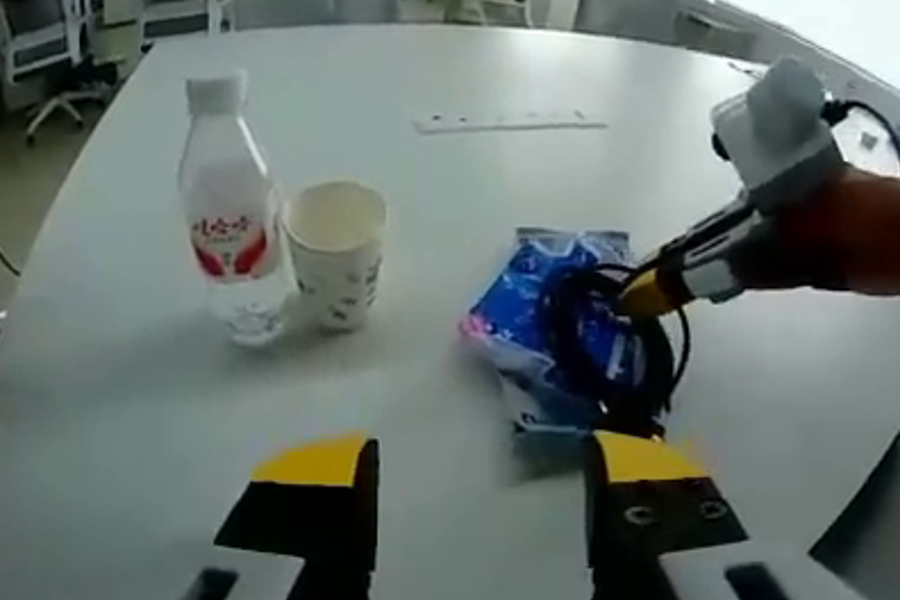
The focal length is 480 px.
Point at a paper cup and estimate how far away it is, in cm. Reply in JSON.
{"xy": [335, 223], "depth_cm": 29.9}
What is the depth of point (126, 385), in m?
0.234
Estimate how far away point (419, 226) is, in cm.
42.0
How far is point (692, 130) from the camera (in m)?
0.754
